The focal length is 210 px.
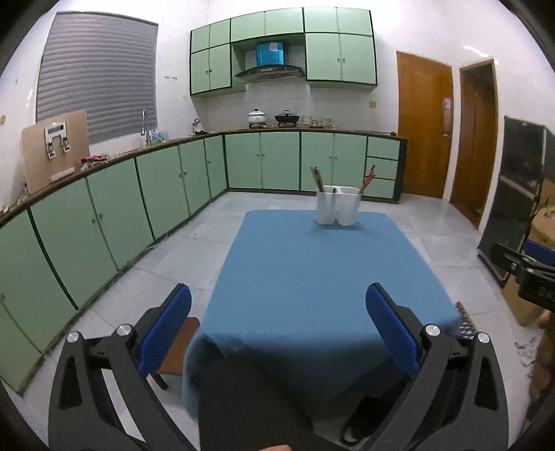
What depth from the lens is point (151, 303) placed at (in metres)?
1.029

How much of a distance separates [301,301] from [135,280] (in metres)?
1.295

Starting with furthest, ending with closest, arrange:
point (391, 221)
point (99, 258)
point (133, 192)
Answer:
point (133, 192) > point (99, 258) > point (391, 221)

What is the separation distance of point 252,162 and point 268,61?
1.349m

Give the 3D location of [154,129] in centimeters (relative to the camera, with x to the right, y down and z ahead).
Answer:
(-139.5, -109.7, 190.6)

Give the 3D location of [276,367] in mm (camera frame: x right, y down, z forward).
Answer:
(-5, 283, 364)

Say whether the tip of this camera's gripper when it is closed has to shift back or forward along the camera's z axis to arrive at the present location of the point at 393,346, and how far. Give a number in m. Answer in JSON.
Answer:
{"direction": "back", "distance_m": 0.050}

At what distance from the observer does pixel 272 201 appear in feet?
7.869

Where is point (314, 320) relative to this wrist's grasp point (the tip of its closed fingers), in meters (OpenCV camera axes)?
(0.070, 0.151, 0.263)

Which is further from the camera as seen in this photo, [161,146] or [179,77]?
[179,77]

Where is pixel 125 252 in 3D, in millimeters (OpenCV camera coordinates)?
(-1110, 182, 1240)

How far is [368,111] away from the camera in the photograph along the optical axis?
232.6 centimetres

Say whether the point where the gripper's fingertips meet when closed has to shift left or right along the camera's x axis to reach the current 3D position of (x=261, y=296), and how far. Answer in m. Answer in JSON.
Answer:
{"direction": "left", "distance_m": 0.039}

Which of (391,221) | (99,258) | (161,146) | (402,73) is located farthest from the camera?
(402,73)

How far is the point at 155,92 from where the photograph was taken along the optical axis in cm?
173.8

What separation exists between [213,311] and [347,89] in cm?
289.7

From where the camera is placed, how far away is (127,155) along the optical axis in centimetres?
115.4

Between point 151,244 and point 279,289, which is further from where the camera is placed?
point 151,244

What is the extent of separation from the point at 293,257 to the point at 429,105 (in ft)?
9.954

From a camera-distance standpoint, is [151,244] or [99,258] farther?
[151,244]

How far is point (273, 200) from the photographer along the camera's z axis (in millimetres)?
2397

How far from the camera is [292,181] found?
8.196 ft

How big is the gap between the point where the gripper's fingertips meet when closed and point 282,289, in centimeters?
36.3

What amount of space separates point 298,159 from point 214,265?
157.2 cm

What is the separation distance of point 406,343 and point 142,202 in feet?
5.622

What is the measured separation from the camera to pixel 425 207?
221.0 centimetres

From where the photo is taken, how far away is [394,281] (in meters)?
0.477
